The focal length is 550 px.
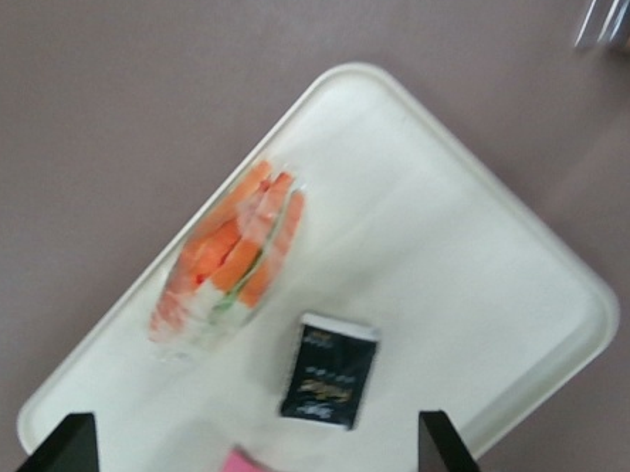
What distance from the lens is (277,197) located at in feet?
1.118

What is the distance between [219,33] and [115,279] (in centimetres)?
18.4

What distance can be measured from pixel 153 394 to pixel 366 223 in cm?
20.2

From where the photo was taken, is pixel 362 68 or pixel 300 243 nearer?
pixel 362 68

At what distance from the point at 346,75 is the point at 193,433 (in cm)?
28.0

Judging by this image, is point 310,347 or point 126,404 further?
point 126,404

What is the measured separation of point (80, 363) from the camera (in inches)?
15.67

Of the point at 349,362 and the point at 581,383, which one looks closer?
the point at 349,362

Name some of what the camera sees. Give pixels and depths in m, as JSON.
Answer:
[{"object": "tray", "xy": [461, 271], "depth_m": 0.376}, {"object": "sandwich", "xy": [229, 264], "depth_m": 0.282}]

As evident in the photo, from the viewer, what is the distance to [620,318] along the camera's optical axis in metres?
0.383

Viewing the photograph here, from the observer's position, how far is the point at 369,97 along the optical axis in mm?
350

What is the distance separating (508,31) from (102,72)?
0.260m

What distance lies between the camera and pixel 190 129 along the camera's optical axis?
1.176 feet

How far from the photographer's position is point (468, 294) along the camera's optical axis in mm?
380

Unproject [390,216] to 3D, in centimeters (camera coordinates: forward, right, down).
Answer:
(36.8, 5.0, -1.3)

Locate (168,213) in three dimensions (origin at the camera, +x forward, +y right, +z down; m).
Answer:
(0.372, -0.101, -0.016)

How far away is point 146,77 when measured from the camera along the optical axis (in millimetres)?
351

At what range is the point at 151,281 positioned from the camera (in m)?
0.382
